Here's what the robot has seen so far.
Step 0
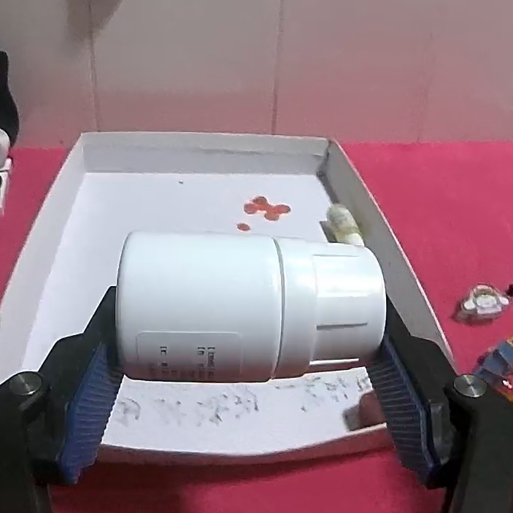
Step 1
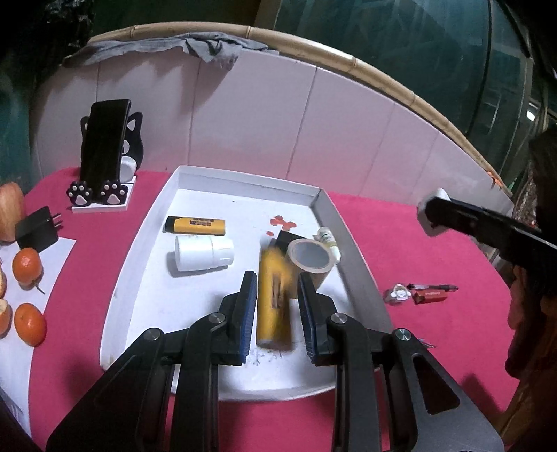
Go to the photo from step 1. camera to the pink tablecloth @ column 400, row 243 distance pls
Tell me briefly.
Around 36.6 centimeters.
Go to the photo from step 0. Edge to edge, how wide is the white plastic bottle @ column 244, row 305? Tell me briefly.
The white plastic bottle @ column 244, row 305: about 3.3 centimeters.
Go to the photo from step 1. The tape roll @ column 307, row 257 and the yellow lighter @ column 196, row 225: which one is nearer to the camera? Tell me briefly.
The tape roll is nearer.
